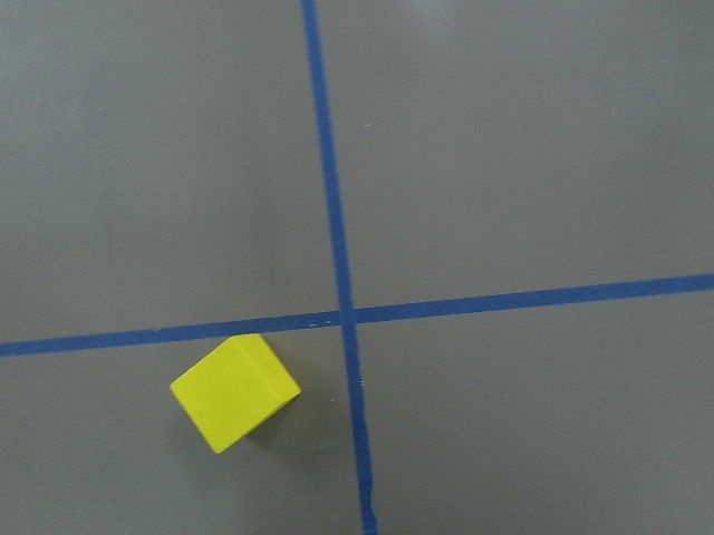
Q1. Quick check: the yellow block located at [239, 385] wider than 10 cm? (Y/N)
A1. N

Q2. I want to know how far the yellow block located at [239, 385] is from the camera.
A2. 29.9 cm.

